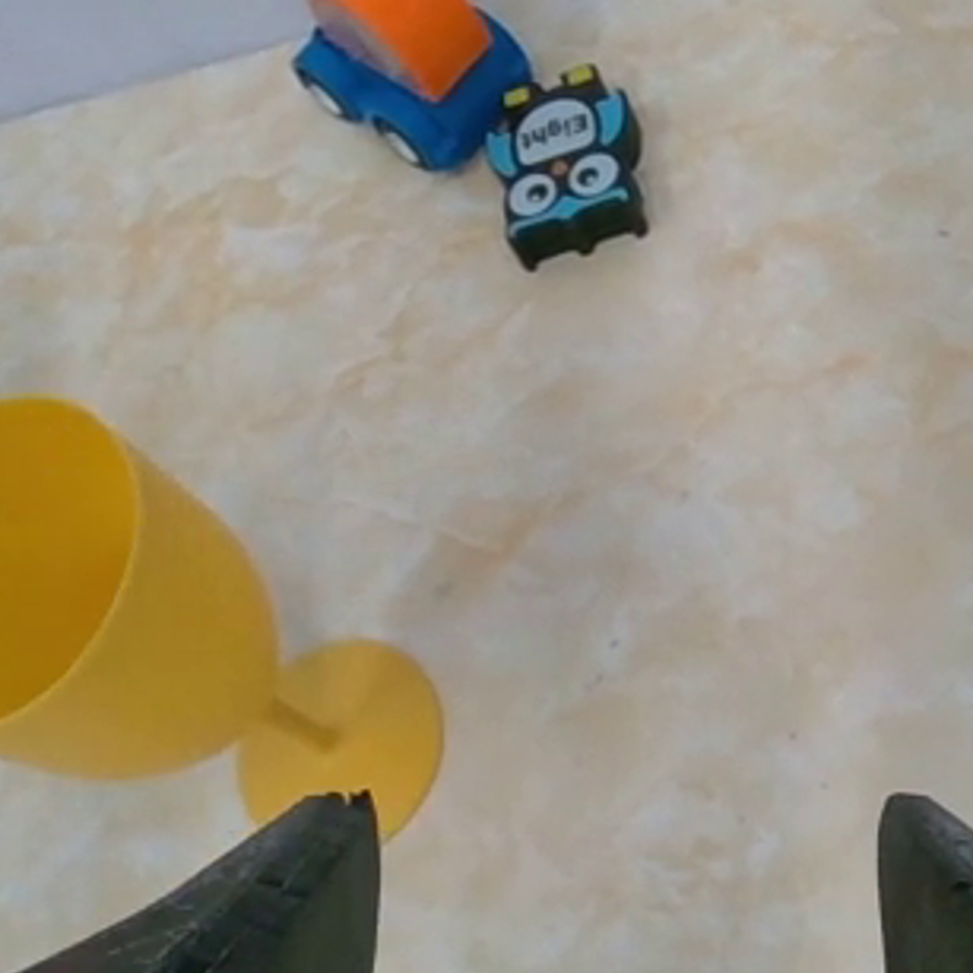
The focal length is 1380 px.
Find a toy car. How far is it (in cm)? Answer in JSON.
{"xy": [413, 64], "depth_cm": 47.8}
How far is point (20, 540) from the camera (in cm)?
34.4
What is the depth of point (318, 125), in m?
0.555
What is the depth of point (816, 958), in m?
0.387
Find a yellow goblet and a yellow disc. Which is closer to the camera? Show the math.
Yellow goblet: pixel (52, 603), depth: about 35.5 cm
Yellow disc: pixel (350, 736), depth: about 44.8 cm
Depths: 35.5 < 44.8
Answer: yellow goblet
